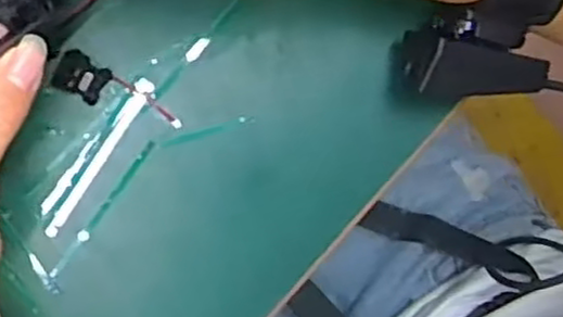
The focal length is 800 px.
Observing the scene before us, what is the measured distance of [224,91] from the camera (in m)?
0.408

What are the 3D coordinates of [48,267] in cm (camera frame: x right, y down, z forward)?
(-11.4, 5.4, 39.7)

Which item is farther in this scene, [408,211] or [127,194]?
[408,211]

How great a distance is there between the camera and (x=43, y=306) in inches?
15.67

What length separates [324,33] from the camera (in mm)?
406

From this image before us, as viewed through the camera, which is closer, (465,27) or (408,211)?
(465,27)

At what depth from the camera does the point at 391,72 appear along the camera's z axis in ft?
1.361

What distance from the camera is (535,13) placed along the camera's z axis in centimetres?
35.5

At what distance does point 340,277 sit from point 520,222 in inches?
5.54

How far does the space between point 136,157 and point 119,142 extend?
0.43 inches

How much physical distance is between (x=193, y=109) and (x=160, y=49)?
0.034 m

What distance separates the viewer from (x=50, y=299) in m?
0.398

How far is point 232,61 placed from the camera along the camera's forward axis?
1.333 feet

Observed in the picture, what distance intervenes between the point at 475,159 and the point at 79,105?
315 millimetres

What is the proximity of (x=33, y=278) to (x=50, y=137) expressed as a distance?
70 mm

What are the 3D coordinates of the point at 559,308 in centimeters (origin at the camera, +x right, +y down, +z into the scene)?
(17.1, 9.3, 48.9)

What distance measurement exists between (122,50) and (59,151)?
0.059 meters

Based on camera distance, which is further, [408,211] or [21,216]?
[408,211]

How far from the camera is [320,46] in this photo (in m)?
0.409

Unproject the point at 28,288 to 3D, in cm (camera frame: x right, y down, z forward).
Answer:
(-12.4, 6.4, 39.8)

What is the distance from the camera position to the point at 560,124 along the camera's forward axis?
2.149 ft
